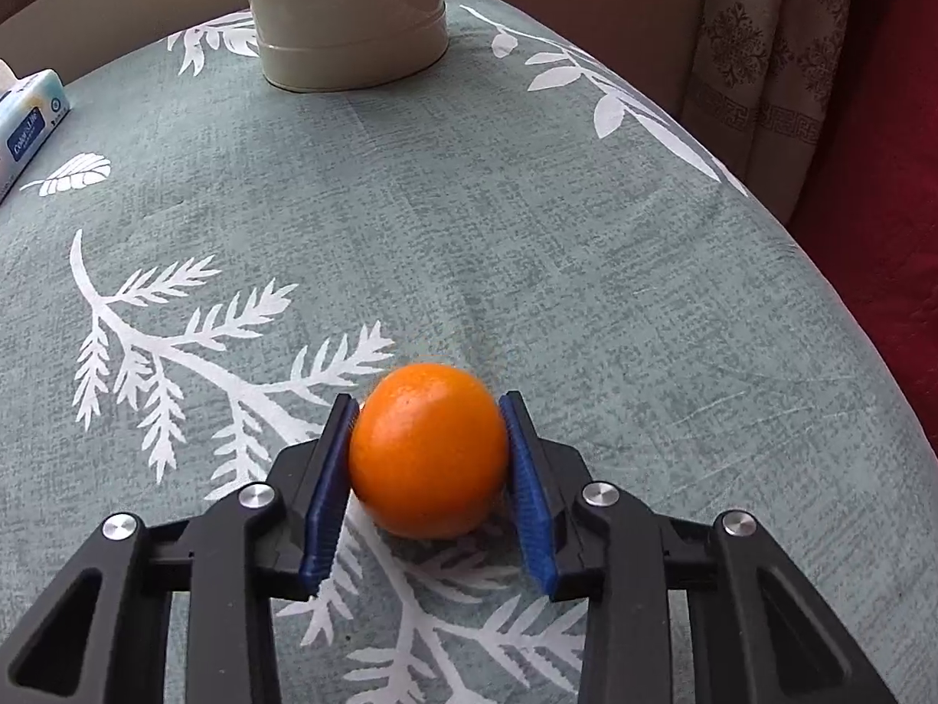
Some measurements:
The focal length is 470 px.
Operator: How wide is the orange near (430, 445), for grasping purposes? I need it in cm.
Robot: 3.4 centimetres
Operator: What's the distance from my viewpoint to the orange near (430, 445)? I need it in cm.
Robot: 9.2 centimetres
